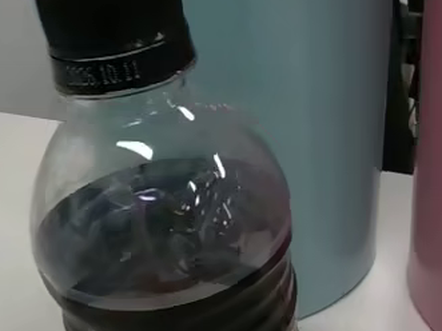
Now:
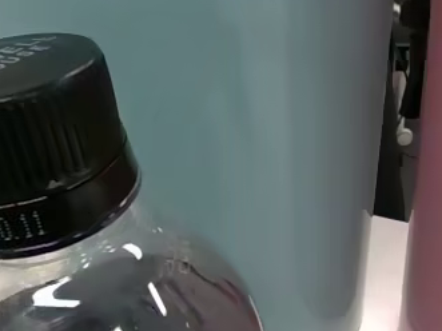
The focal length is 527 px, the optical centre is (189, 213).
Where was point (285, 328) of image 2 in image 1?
[303, 250]
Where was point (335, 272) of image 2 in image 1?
[347, 200]
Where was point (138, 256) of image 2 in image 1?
[191, 119]
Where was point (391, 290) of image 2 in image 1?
[400, 230]
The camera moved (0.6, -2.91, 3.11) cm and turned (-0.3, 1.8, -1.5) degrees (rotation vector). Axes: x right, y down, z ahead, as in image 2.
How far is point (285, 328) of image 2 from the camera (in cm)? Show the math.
Match in image 1: (303, 250)
Lens distortion: small
With the camera's turn undone = (303, 250) rotated by (0.3, -1.8, 1.5) degrees = (285, 250)
Shift in y = 250 - 328 = -78 px
Pixels from centre = 250 - 213 = 37 px
Depth = (focal length * move down - pixels from centre * move ahead) / shift = (527 * (-2.91) - 37 * 3.11) / (-78) = (-1533.57 - 115.07) / (-78) = -1648.64 / (-78) = 21.1 cm
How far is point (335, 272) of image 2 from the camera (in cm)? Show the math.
Match in image 1: (347, 200)
Lens distortion: small
With the camera's turn undone = (347, 200) rotated by (0.3, -1.8, 1.5) degrees = (329, 201)
Shift in y = 201 - 272 = -71 px
Pixels from centre = 201 - 213 = -12 px
Depth = (focal length * move down - pixels from centre * move ahead) / shift = (527 * (-2.91) - (-12) * 3.11) / (-71) = (-1533.57 - (-37.32)) / (-71) = -1496.25 / (-71) = 21.1 cm
